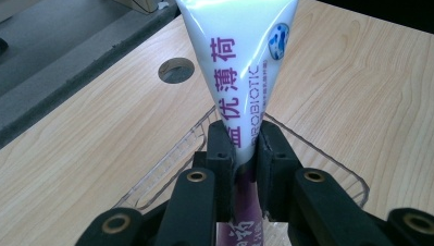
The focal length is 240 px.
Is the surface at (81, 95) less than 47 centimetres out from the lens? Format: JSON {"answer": true}
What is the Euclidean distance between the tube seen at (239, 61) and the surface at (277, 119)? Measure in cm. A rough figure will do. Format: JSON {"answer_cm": 20}
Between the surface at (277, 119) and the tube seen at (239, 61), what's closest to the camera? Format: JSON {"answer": "tube seen at (239, 61)"}
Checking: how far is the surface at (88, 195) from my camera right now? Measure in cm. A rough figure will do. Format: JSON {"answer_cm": 23}
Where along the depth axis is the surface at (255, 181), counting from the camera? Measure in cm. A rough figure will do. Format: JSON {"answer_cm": 10}
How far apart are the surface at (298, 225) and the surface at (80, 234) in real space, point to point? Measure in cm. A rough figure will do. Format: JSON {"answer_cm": 22}
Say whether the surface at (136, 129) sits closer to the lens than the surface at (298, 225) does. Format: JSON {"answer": false}
